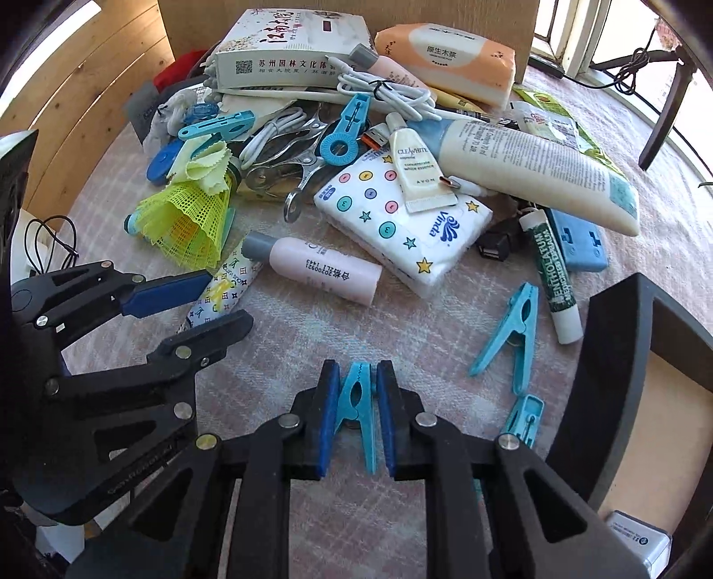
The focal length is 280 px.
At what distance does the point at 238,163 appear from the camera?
15.0cm

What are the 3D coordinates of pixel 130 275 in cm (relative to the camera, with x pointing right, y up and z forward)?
(-12.3, 1.2, 11.1)

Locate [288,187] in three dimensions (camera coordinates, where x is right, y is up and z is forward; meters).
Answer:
(-0.041, 0.065, 0.150)

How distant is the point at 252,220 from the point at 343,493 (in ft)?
0.549

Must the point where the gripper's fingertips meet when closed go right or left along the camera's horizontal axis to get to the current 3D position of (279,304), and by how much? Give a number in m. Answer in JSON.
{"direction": "left", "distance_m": 0.043}

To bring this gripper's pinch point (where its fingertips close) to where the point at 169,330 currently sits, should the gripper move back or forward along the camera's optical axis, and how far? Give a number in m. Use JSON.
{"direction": "forward", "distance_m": 0.021}

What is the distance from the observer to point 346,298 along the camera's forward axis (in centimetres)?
13.0

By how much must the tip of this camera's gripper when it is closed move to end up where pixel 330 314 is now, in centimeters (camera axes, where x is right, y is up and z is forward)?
(-1.5, 2.8, 1.0)

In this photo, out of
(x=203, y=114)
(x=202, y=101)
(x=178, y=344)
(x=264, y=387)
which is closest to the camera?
(x=178, y=344)

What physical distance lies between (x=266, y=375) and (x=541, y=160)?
177mm

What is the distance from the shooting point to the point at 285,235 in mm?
155

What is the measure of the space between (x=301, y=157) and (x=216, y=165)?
51 millimetres

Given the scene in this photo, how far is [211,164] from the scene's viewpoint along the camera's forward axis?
126 mm

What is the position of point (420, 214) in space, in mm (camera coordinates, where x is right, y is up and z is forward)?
(28, 37, 117)

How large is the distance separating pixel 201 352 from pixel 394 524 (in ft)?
0.420

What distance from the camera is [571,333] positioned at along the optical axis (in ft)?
0.352

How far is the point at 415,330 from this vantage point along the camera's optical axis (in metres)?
0.131

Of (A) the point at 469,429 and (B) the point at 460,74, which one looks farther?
(B) the point at 460,74

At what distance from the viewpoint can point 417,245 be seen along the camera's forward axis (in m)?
0.113

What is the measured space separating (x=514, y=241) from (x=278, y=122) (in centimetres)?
16.6

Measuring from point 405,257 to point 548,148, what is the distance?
0.317 feet

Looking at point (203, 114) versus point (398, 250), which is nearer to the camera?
point (398, 250)

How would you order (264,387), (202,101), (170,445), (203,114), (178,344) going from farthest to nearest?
(202,101) → (203,114) → (264,387) → (178,344) → (170,445)

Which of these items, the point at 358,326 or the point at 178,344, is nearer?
the point at 178,344

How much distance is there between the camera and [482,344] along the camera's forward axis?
0.126 m

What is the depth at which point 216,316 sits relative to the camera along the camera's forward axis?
0.444ft

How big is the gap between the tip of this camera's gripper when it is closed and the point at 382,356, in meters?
0.014
